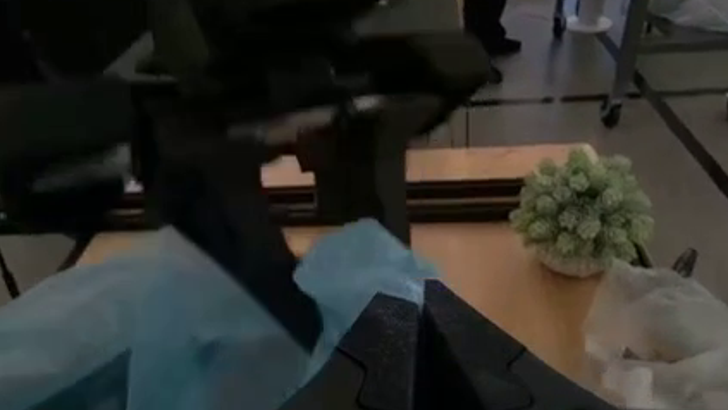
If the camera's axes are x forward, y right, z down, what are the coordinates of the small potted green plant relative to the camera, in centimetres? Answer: (57.5, 23.2, 1.7)
